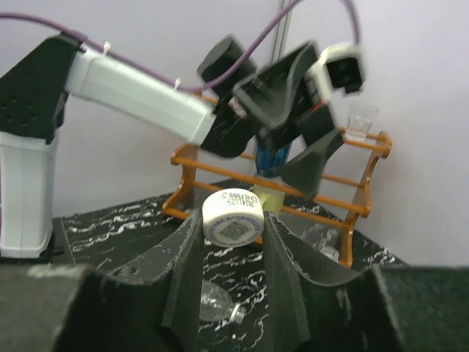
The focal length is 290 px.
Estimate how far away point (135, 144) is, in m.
0.811
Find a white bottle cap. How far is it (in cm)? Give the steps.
Location: (231, 212)
Opposite edges: (203, 219), (263, 216)
Span in the image = sqrt((263 - 203)**2 + (219 - 216)**2) = 60 px
Actual span ~ 2.7 cm
Depth = focal length * actual span / span in the image = 290 * 2.7 / 60 = 13.1 cm
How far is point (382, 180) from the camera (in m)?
0.755
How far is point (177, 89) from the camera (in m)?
0.382
